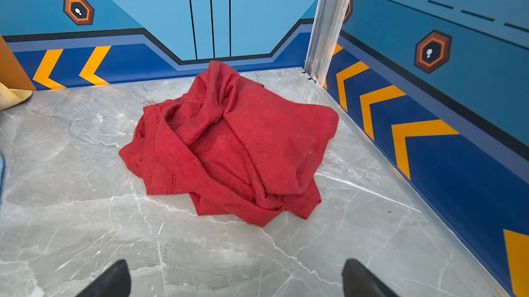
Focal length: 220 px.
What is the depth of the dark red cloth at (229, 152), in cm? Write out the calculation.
Physical size ≈ 15.9 cm
Opposite edges: (204, 214), (259, 83)
Size in the image = √((259 - 204)² + (214 - 83)²) = 142 px
Distance = focal length × physical size / size in the image = 220 × 15.9 / 142 = 24.6 cm
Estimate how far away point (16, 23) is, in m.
0.359
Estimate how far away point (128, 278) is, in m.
0.094
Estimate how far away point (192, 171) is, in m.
0.214
